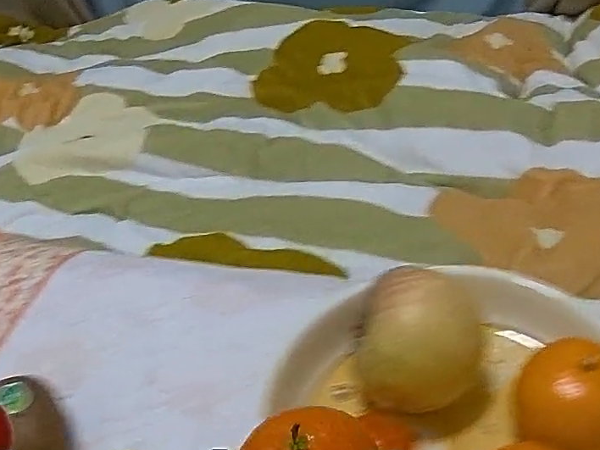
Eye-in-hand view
Compared with the yellowish apple at pixel 418,337, is the kiwi at pixel 32,418 on the right or the left in the picture?
left
In terms of width, is the yellowish apple at pixel 418,337 larger than 10 cm? Answer yes or no.
no
If someone slid the kiwi at pixel 32,418 over to the yellowish apple at pixel 418,337, would it travel up or down in the frame?
up
